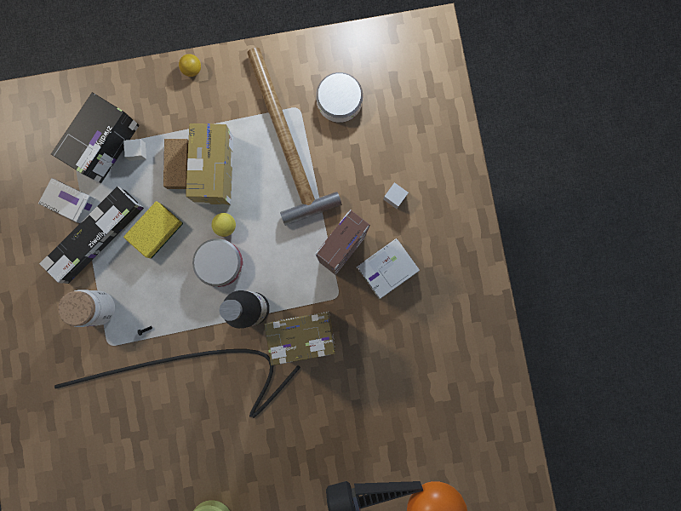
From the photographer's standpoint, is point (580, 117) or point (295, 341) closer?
point (295, 341)

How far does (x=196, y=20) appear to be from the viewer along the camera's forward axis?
2.06 meters

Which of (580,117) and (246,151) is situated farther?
(580,117)

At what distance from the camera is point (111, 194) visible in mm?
1045

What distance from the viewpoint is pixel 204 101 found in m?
1.10

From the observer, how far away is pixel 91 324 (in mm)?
1006

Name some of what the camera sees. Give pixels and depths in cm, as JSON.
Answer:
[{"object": "box", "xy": [300, 338], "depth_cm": 90.5}, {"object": "ball", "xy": [223, 224], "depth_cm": 104.2}]

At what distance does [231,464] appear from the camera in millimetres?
1051

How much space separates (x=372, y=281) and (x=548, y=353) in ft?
3.81

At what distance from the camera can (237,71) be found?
1.11m

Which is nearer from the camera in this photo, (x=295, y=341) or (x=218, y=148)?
(x=295, y=341)

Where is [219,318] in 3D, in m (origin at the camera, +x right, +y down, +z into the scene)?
(-0.219, 0.113, 1.071)

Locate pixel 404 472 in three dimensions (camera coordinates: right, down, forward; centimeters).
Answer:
(11.4, 38.4, 105.2)

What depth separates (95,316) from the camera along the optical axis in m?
0.99

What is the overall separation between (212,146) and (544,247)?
4.435 ft

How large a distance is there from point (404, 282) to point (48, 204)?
0.65 meters

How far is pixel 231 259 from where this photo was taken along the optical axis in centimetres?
104.4

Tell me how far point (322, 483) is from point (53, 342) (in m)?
0.54
